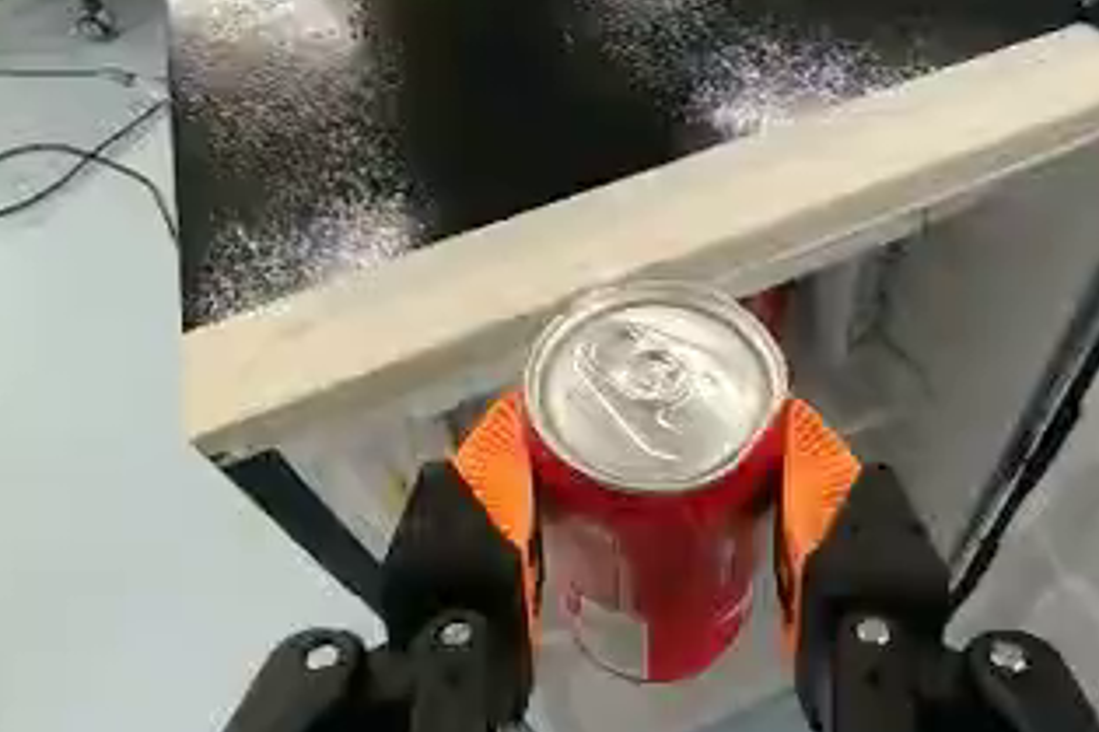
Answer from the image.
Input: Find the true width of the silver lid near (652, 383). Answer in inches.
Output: Approximately 2.1 in.
